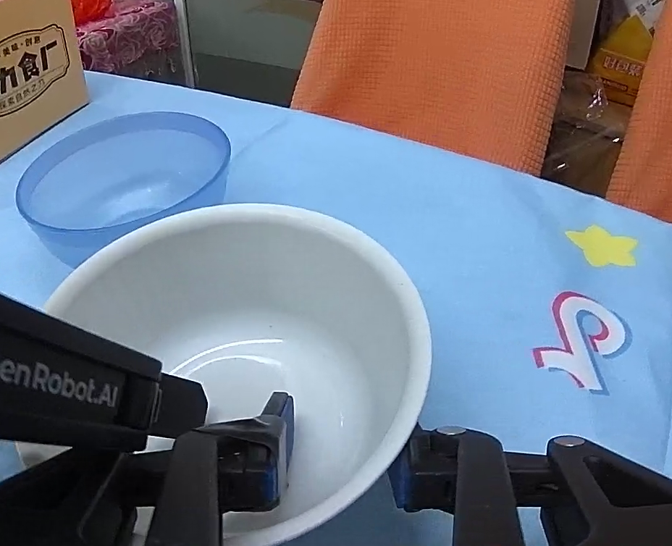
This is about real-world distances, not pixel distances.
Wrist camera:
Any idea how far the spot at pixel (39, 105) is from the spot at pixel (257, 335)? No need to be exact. 0.29 meters.
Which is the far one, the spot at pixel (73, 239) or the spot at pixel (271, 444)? The spot at pixel (73, 239).
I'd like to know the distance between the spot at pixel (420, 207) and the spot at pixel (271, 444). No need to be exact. 0.19 meters.
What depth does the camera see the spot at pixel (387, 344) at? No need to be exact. 0.14 meters.
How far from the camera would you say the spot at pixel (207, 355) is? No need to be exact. 0.17 meters.
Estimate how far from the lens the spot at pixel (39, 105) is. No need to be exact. 0.34 meters.
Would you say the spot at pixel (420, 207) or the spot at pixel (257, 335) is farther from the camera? The spot at pixel (420, 207).
